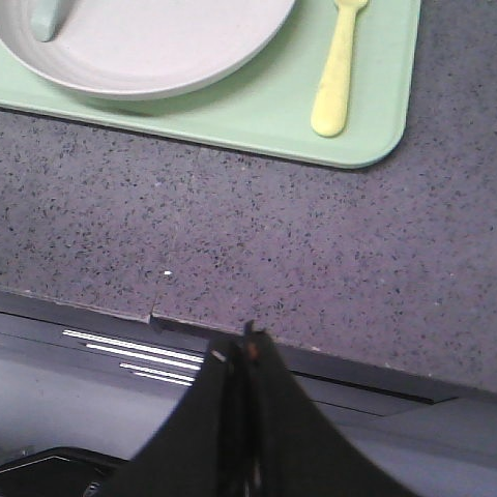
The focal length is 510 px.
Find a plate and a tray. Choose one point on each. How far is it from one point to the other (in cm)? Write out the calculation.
Plate: pixel (116, 49), depth ~ 36.4 cm
Tray: pixel (257, 111), depth ~ 34.1 cm
Difference across the image ~ 11.0 cm
Depth difference = 36.4 - 34.1 = 2.3 cm
Straight-line distance = sqrt(difference across the image**2 + depth difference**2) = sqrt(11.0**2 + 2.3**2) = 11.2 cm
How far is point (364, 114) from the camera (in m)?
0.34
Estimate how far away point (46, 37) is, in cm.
36.2
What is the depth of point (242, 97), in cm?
34.6
